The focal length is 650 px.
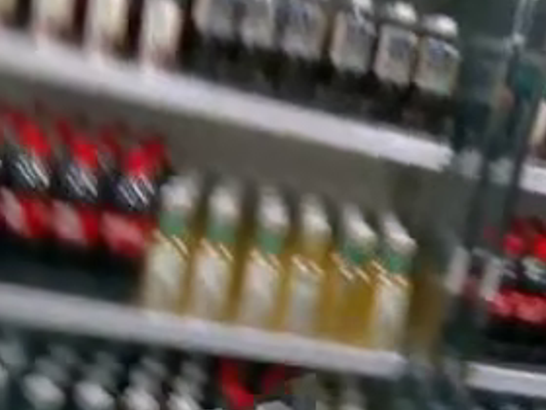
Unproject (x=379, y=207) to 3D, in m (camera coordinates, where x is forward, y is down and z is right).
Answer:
(1.293, 0.006, 0.217)

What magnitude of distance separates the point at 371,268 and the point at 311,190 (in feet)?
0.957

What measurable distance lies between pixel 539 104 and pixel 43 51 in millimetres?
704

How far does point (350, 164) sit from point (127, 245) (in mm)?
492

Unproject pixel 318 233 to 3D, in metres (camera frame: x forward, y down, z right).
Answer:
(1.047, 0.046, 0.077)

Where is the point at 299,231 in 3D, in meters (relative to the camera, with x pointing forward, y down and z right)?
(1.070, 0.043, 0.047)

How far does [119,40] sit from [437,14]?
2.015 feet

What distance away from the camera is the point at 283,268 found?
1060mm

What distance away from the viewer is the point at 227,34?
101.1 cm

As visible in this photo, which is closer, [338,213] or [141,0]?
[141,0]

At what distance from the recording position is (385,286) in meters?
1.060

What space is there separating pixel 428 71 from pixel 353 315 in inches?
16.56

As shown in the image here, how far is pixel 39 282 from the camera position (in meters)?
1.049

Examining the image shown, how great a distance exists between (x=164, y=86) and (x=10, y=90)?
1.463ft

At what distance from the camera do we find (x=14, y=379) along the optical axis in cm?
109.9

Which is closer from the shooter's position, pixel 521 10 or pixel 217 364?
pixel 521 10

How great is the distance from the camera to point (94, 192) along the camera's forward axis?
1029 millimetres

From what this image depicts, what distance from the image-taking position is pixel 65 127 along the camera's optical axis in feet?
3.747

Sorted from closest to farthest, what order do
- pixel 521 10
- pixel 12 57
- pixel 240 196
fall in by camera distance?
pixel 521 10
pixel 12 57
pixel 240 196

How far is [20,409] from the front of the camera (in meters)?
1.082

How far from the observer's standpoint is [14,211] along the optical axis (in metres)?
1.021

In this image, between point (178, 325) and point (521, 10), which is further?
point (178, 325)

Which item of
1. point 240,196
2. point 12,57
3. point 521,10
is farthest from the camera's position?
point 240,196
